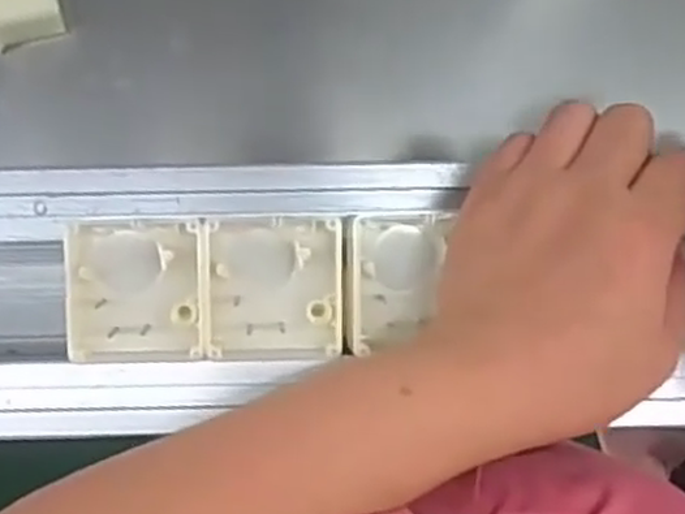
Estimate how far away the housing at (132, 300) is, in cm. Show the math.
Edge pixels: (132, 220), (132, 362)
Real span ≈ 5.2 cm
Span in pixels = 362 − 220 = 142 px
Focal length ≈ 910 px
Distance = focal length × real span ÷ span in pixels = 910 × 5.2 ÷ 142 = 33.3 cm
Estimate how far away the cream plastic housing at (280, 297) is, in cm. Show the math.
Edge pixels: (270, 216), (270, 359)
Real span ≈ 5.3 cm
Span in pixels = 359 − 216 = 143 px
Distance = focal length × real span ÷ span in pixels = 910 × 5.3 ÷ 143 = 33.7 cm
